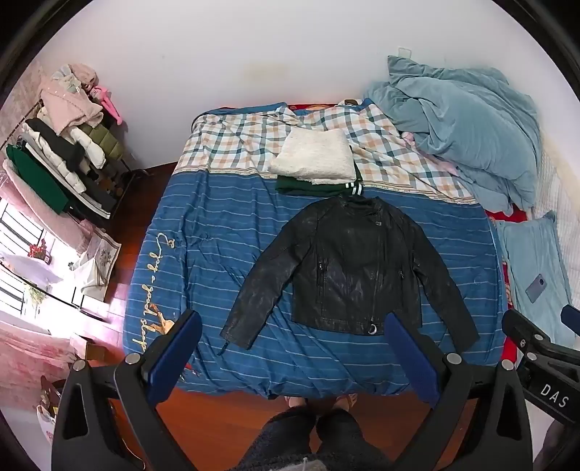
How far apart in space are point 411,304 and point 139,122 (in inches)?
77.63

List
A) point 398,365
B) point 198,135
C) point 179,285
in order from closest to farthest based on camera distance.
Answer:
point 398,365, point 179,285, point 198,135

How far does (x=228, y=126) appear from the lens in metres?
1.083

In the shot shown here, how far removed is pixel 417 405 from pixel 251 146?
1.558 m

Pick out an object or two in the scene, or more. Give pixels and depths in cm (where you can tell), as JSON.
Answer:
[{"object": "clothes rack", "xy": [61, 159]}, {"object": "folded white fleece", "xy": [315, 155], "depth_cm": 75.8}, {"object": "folded green garment", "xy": [308, 186], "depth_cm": 79.9}, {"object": "black leather jacket", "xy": [355, 264], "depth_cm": 67.6}, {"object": "crumpled light-blue duvet", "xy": [467, 137], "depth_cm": 57.9}, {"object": "bed", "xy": [203, 232], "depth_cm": 78.6}]

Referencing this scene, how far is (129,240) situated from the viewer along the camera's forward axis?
4.467 feet

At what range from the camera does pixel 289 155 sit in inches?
30.37

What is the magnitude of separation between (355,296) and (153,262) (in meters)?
0.726

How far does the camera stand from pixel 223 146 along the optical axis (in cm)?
101.2

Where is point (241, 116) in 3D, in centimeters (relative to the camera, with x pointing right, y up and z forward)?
(-29.2, 75.8, 112.5)

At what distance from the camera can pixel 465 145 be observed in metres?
0.601

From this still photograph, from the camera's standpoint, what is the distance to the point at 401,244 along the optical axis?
2.278 ft

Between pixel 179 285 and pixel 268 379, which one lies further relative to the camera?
pixel 179 285

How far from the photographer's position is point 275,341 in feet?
1.914

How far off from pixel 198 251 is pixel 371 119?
0.983 metres

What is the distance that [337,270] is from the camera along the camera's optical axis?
669mm

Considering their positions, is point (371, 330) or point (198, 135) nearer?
point (371, 330)

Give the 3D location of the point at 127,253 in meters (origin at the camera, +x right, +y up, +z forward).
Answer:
(-1.210, -0.054, 1.314)
